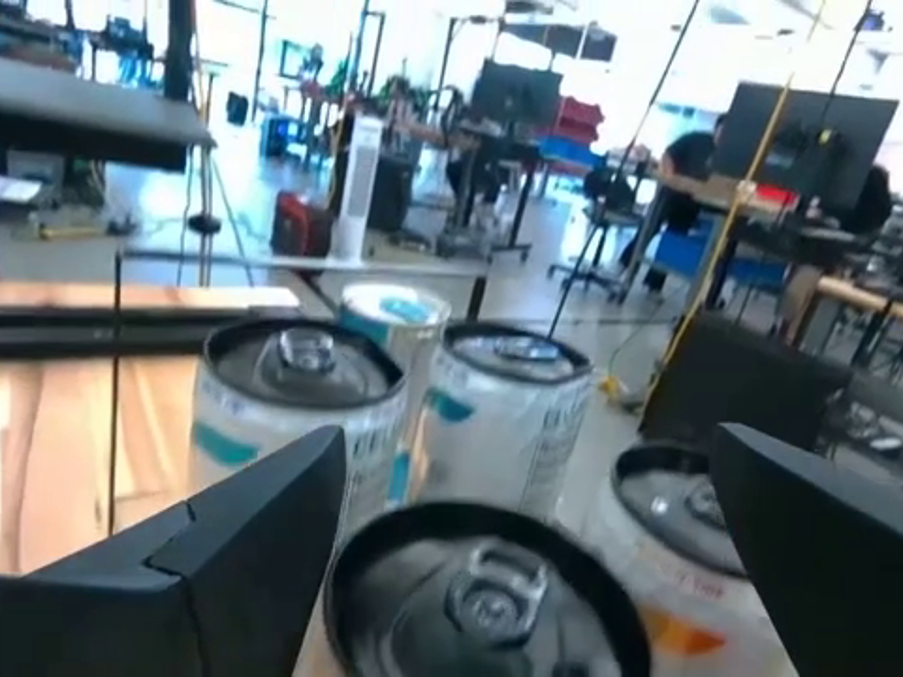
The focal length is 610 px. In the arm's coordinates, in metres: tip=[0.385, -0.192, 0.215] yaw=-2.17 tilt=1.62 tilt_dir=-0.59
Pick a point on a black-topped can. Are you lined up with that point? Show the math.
Black-topped can: at (510, 377)
Going straight down, the gripper lands at: (502, 563)
Gap right in the image ≈ 0.005 m
Gap up in the image ≈ 0.085 m
Image right, in the arm's axes = (cos(yaw), sin(yaw)) = (cos(-2.17), sin(-2.17)) = (-0.564, -0.826)
Image up, in the arm's axes = (-sin(yaw), cos(yaw)) = (0.826, -0.564)
Move = gap right · image right + gap up · image up = 0.005 · (-0.564, -0.826) + 0.085 · (0.826, -0.564) = (0.067, -0.052) m
Target = tip + move = (0.385, -0.192) + (0.067, -0.052) = (0.452, -0.244) m
Length of the move = √(0.067² + (-0.052)²) = 0.085 m
Lined up (within 0.02 m)? 0.085 ≥ 0.02, so no
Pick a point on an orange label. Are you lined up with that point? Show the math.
Orange label: at (681, 638)
Going straight down, the gripper lands at: (502, 563)
Gap right in the image ≈ 0.045 m
Gap up in the image ≈ 0.008 m (as if seen from straight overhead; perspective puts the point's pixel below the landing spot)
Image right, in the arm's axes = (cos(yaw), sin(yaw)) = (cos(-2.17), sin(-2.17)) = (-0.564, -0.826)
Image up, in the arm's axes = (-sin(yaw), cos(yaw)) = (0.826, -0.564)
Move = gap right · image right + gap up · image up = 0.045 · (-0.564, -0.826) + 0.008 · (0.826, -0.564) = (-0.019, -0.042) m
Target = tip + move = (0.385, -0.192) + (-0.019, -0.042) = (0.366, -0.234) m
Length of the move = √((-0.019)² + (-0.042)²) = 0.046 m
Lined up (within 0.02 m)? 0.046 ≥ 0.02, so no
